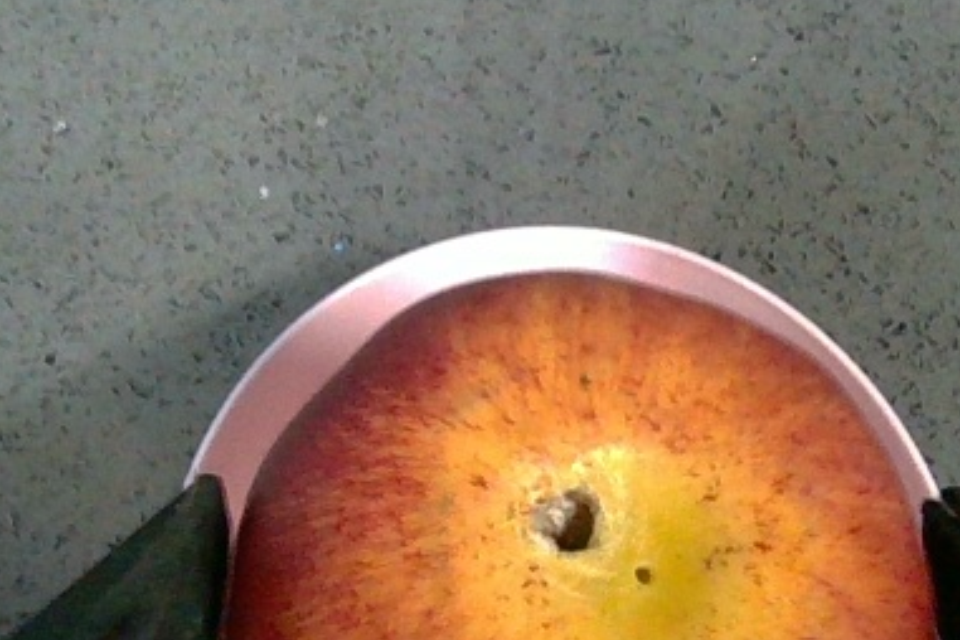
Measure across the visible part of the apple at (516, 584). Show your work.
Physical size ≈ 6.2 cm
Edge pixels: (230, 584), (931, 584)
Size in the image = 931 - 230 = 701 px
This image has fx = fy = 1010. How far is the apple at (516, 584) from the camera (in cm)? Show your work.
Depth = focal length · physical size / size in the image = 1010 · 6.2 / 701 = 8.9 cm
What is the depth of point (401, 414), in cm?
9.0
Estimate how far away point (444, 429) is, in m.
0.089
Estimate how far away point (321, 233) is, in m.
0.223
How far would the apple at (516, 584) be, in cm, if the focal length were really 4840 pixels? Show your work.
Depth = focal length · physical size / size in the image = 4840 · 6.2 / 701 = 42.8 cm
